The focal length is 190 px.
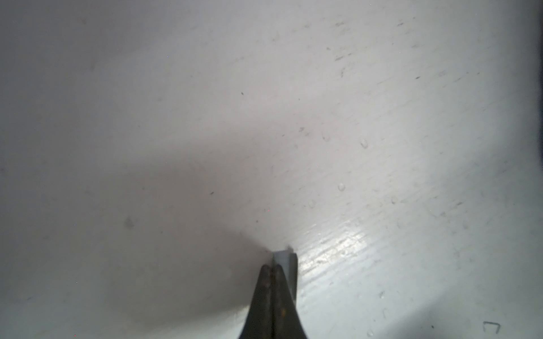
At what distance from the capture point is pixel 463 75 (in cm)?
10.1

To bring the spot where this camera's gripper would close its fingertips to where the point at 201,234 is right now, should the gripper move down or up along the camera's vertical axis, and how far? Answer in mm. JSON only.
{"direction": "up", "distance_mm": 20}

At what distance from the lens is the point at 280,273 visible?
85 mm

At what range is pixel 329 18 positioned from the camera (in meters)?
0.090

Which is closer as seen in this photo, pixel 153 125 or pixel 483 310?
pixel 153 125

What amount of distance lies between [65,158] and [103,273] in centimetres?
5.0

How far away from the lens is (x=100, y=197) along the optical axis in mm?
84

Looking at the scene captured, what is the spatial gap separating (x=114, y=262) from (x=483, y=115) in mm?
200

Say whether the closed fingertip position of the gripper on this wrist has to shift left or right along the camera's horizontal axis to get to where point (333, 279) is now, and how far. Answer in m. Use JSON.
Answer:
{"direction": "right", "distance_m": 0.034}

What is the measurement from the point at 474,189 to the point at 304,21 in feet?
0.411

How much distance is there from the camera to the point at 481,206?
108 mm

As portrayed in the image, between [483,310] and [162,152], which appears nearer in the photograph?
[162,152]

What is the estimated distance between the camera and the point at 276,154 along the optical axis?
0.091 meters

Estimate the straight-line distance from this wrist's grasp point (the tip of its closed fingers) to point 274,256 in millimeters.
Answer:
9

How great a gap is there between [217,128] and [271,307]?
0.232 feet

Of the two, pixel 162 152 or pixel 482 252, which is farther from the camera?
pixel 482 252

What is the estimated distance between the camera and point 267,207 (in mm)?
93

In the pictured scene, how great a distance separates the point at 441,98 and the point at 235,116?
10.7 centimetres

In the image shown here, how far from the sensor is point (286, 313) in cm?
6.5

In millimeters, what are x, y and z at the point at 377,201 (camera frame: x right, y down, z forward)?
(56, 17, 99)

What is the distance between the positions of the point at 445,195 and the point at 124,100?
0.544ft

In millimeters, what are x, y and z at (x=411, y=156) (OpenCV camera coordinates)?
(74, -4, 100)

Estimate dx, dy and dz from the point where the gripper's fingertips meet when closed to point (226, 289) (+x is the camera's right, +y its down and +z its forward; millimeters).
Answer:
(-21, 7, 1)

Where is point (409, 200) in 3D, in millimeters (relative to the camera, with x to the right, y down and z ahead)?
(74, 17, 102)

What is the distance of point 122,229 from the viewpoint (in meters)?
0.086
